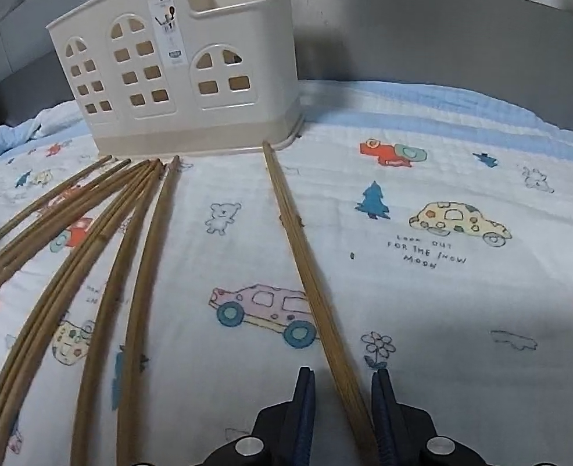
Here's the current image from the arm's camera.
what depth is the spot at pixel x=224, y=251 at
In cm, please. Roughly 18.2 cm
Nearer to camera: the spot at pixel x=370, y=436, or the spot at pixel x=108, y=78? The spot at pixel x=370, y=436
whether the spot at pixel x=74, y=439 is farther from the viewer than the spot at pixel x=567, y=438 Yes
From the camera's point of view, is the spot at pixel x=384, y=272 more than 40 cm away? No
